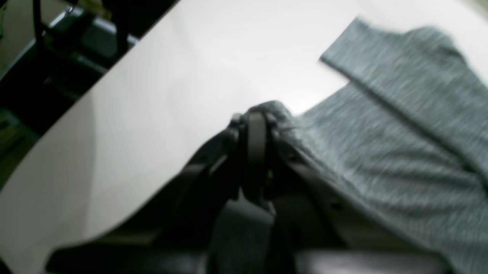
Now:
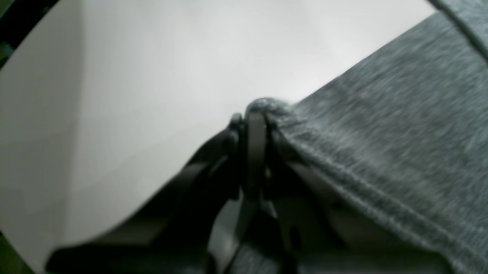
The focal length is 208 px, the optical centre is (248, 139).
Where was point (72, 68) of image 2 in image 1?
[83, 152]
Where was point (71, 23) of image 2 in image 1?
[83, 117]
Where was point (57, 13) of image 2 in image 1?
[72, 109]
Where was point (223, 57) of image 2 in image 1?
[199, 135]
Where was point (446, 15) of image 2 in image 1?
[360, 91]
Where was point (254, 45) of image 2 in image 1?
[221, 124]
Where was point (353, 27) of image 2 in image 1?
[293, 105]
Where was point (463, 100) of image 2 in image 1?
[378, 154]
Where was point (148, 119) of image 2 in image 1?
[141, 189]
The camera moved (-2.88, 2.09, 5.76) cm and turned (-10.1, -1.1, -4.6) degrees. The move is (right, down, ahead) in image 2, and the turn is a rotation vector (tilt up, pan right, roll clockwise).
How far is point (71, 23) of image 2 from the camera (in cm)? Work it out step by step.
Same point in image 1: (83, 117)
Lens distortion: small
With the camera's turn undone = (83, 117) rotated by (10.1, 1.1, 4.6) degrees = (87, 66)
Parallax in y = 66 - 23 = 43 px
Pixels from centre = 66 - 139 = -73 px
Depth = (focal length * move down - pixels from centre * move ahead) / parallax = (208 * 2.09 - (-73) * 5.76) / 43 = (434.72 - (-420.48)) / 43 = 855.2 / 43 = 19.9 cm
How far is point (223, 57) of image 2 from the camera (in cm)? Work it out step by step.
Same point in image 1: (199, 135)
Lens distortion: small
With the camera's turn undone = (199, 135) rotated by (10.1, 1.1, 4.6) degrees = (204, 94)
Parallax in y = 94 - 57 = 37 px
Pixels from centre = 94 - 139 = -45 px
Depth = (focal length * move down - pixels from centre * move ahead) / parallax = (208 * 2.09 - (-45) * 5.76) / 37 = (434.72 - (-259.2)) / 37 = 693.92 / 37 = 18.8 cm
